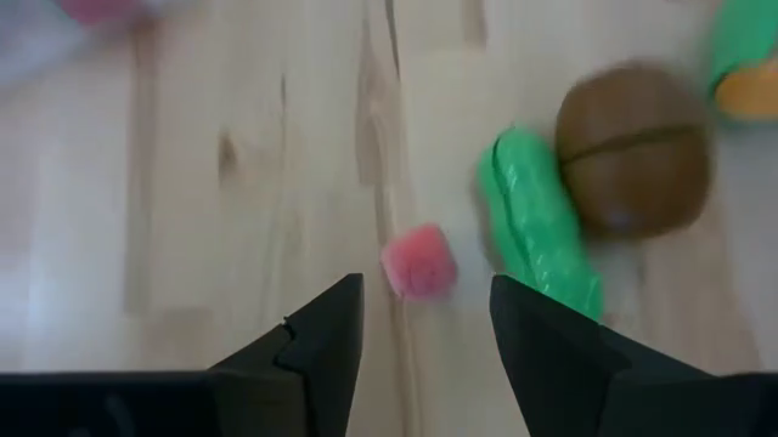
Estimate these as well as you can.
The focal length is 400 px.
Prompt: How do I reposition the tool tip sideways and up or down so it's aimed at the brown ball located at (632, 164) (millimeters)?
Response: right 77 and up 27

